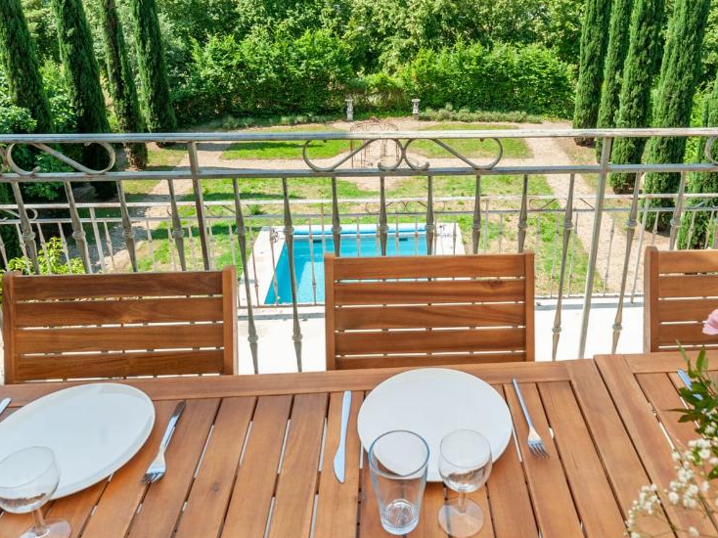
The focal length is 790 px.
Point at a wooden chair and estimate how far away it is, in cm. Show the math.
Pixel: (116, 326)
Opposite edges: (2, 329), (234, 320)
Span in pixels = √((234 − 2)² + (329 − 320)²) = 232 px
Physical span ≈ 42.5 cm
Distance from the camera = focal length × physical span ÷ span in pixels = 790 × 42.5 ÷ 232 = 144.7 cm
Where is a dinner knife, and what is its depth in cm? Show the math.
Pixel: (342, 438)
Opposite edges: (339, 482), (348, 391)
Span in pixels = √((348 − 339)² + (482 − 391)²) = 91 px
Physical span ≈ 13.2 cm
Distance from the camera = focal length × physical span ÷ span in pixels = 790 × 13.2 ÷ 91 = 114.6 cm
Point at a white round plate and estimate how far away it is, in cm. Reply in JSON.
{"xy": [76, 432], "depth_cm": 117.6}
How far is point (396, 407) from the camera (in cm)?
122.8
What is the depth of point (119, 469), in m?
1.13
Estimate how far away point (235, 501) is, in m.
1.08
